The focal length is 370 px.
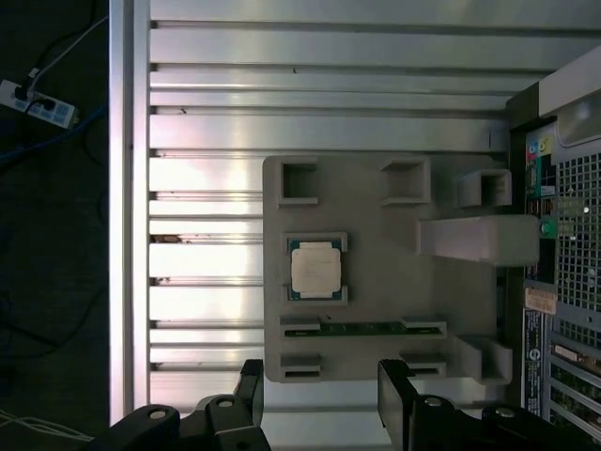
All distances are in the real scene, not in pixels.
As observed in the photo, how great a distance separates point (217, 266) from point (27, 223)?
43.20 inches

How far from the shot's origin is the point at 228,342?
0.346 metres

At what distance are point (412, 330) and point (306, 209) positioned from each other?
142mm

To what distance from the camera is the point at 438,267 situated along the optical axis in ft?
1.129

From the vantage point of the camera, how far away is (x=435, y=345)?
34.4 cm

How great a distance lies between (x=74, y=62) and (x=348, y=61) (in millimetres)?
1147

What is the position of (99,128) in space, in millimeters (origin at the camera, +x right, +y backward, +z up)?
(-617, -1139, 317)

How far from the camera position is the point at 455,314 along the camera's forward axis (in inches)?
13.59

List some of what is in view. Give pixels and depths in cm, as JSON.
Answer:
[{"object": "thin green strip", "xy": [367, 328], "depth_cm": 33.8}]

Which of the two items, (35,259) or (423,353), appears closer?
(423,353)

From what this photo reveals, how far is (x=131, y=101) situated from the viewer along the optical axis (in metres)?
0.344

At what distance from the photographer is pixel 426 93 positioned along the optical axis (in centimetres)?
35.0

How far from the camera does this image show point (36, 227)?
1134mm

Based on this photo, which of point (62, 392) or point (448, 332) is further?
point (62, 392)

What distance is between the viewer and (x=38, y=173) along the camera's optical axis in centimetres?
113.1

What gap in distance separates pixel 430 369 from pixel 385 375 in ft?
0.735

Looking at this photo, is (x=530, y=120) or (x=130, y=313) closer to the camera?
(x=530, y=120)

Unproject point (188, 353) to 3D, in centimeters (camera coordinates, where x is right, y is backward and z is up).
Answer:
(-10.3, -34.6, -11.4)
